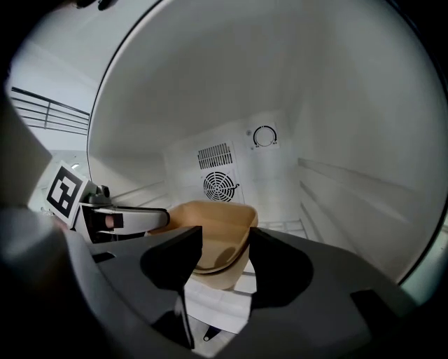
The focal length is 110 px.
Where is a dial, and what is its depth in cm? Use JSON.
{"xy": [263, 137], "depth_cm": 19.5}
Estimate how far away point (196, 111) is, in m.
0.146
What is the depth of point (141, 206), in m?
0.224
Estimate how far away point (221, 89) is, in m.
0.106
